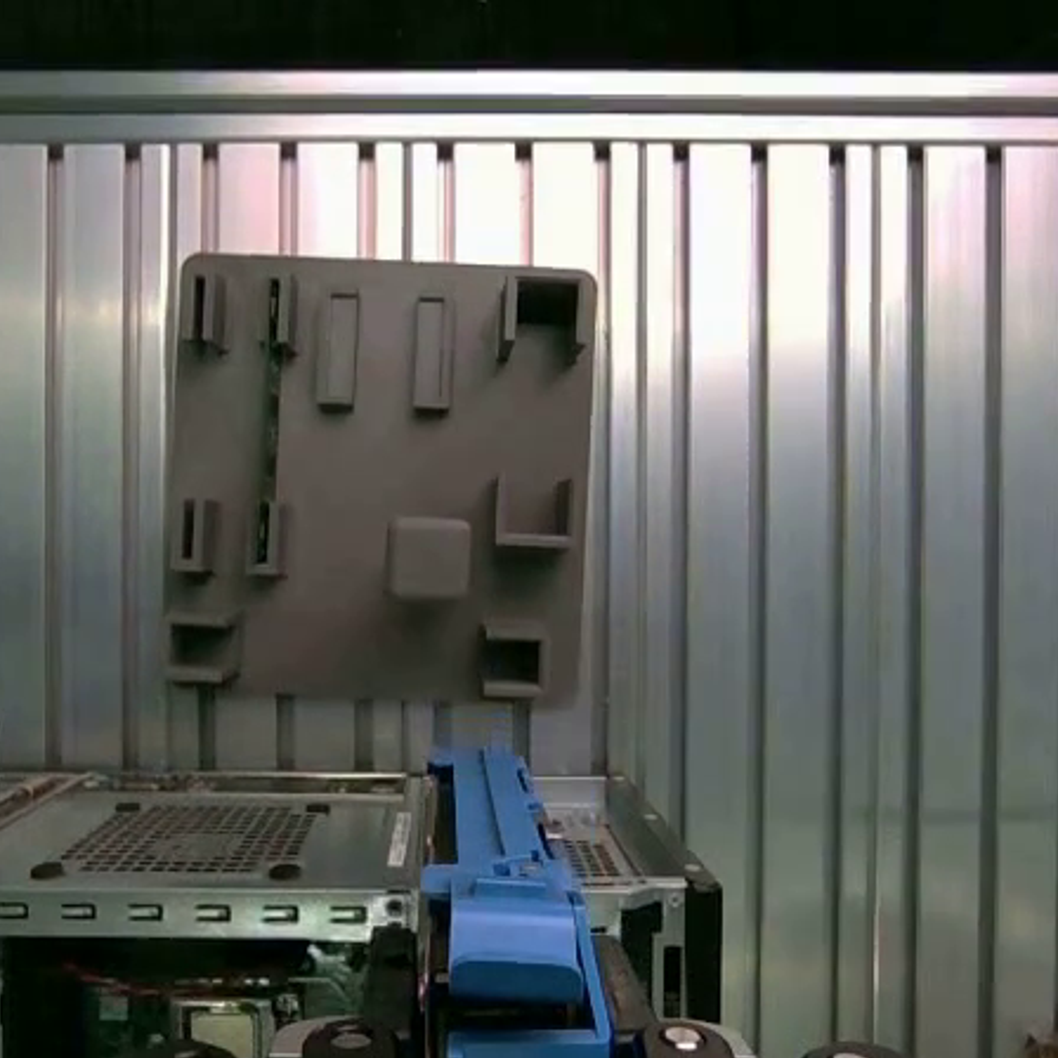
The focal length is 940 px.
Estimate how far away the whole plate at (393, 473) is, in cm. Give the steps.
Actual size ≈ 21.7 cm
Opposite edges: (369, 699), (388, 260)
Apparent size = √((388 - 369)² + (699 - 260)²) = 439 px
Depth = focal length · actual size / apparent size = 940 · 21.7 / 439 = 46.5 cm
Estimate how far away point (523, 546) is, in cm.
43.6
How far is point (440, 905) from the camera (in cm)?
14.1
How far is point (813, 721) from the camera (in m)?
0.474
